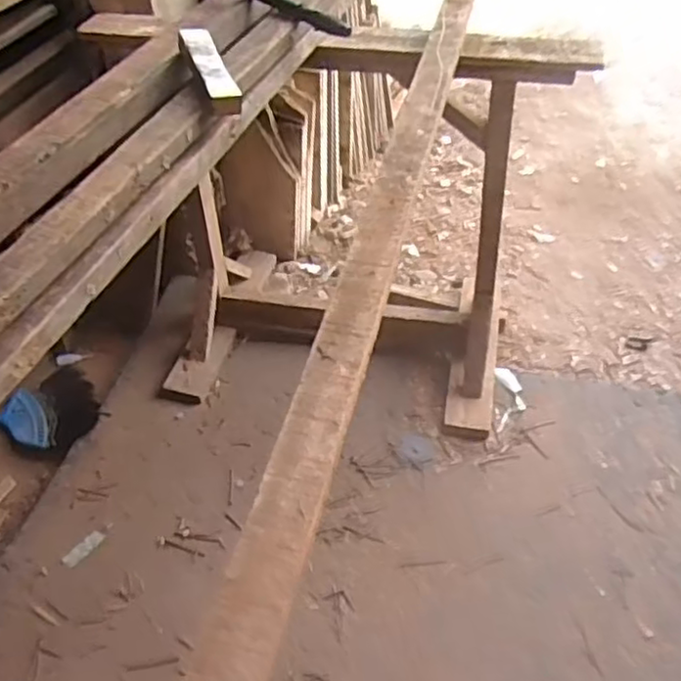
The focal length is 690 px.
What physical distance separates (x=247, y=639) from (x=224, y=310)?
128.2 centimetres

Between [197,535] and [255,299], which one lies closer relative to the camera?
[197,535]

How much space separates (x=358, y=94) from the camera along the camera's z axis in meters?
2.08

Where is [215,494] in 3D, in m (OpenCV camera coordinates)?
(-0.274, 0.339, 1.507)

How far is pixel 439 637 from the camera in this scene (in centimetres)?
130.8

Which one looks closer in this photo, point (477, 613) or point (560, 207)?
point (477, 613)

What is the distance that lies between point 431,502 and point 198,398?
60.5 cm

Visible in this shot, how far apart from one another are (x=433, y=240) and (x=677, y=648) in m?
1.27

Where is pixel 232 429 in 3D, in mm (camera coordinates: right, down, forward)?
(-258, 211, 1635)

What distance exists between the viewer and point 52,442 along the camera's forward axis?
1.60 metres

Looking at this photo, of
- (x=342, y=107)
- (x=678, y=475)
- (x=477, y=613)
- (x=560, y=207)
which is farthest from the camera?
(x=560, y=207)

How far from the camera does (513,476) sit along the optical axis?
1540 millimetres

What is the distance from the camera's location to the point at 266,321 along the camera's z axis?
5.919 feet

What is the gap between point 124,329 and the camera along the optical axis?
1915 mm

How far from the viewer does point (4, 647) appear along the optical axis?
1.24m

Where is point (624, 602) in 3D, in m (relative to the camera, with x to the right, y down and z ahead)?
(0.563, 0.518, 1.359)

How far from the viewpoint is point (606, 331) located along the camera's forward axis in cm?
188.8

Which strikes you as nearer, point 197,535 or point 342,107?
point 197,535

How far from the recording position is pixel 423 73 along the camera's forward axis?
3.647 feet

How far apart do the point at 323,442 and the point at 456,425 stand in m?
0.98

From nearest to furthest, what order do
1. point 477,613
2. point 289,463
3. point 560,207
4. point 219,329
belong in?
point 289,463 < point 477,613 < point 219,329 < point 560,207

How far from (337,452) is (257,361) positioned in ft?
3.72

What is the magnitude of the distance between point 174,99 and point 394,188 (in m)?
0.34
